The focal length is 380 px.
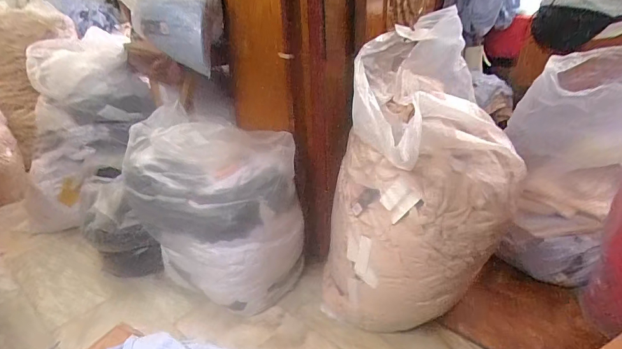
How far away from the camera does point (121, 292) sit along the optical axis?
142.9cm

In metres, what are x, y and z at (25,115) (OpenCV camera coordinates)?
(-1.607, -0.332, 2.120)

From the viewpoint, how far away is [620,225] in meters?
0.99

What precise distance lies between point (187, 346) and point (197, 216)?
0.62m

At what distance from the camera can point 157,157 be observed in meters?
1.23

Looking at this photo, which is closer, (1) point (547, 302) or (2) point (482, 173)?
(2) point (482, 173)

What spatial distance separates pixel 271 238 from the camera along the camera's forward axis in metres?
1.25

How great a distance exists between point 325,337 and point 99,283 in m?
0.92

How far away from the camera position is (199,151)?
1.18 metres

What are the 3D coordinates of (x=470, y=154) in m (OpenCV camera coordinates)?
(0.399, -0.050, 0.945)

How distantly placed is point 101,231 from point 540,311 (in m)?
1.59

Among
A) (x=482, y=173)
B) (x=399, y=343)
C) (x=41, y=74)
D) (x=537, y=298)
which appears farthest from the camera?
(x=41, y=74)

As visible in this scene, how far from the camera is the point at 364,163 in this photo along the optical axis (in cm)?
112.1

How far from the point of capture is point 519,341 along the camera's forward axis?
121.8cm

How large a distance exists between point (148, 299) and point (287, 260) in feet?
1.85

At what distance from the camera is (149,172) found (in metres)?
1.22

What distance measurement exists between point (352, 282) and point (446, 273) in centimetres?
31.0

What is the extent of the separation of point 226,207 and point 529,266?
42.24 inches

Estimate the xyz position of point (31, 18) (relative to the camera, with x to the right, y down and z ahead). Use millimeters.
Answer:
(-1455, -815, 1959)

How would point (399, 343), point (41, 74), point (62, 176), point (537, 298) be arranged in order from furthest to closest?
point (62, 176) → point (41, 74) → point (537, 298) → point (399, 343)

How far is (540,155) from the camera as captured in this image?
50.01 inches

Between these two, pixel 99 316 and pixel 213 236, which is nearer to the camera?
pixel 213 236

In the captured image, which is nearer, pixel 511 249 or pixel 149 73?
pixel 511 249
